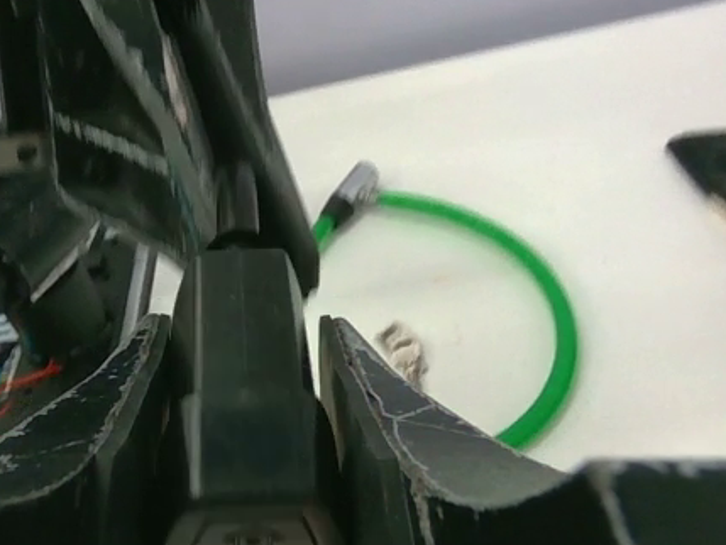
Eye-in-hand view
Prompt: Please report the distance between the lens and the point at [165, 253]. (in inches) Round it. Format: JSON
Response: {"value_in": 7}

Prompt: Please report the distance between the lens and the point at [291, 385]. (in inches) Round it. Format: JSON
Response: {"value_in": 4}

Prompt: How far from the camera would you say the point at [43, 322] is? (in inches) Round it. Format: JSON
Response: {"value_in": 17}

Prompt: camera to the point at [423, 452] longer than camera to the point at [479, 165]? Format: JSON
Response: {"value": false}

Prompt: Give me the depth of the point at [559, 68]. (in inches) Round it. Format: JSON
Response: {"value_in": 26}

Prompt: For this image, determine the depth of the point at [566, 137]. (in inches) Round it. Format: JSON
Response: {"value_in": 23}

